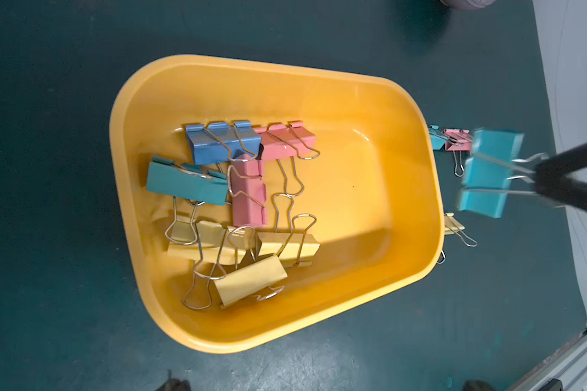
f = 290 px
In terms of real-world dimensions, which object is larger, the teal clip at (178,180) or the yellow tray at (372,197)? yellow tray
Pick the yellow tray at (372,197) as your reference: is the teal clip to the left or to the right in the frame? left
From where the camera sits, is the yellow tray at (372,197) farther or closer than the teal clip? farther
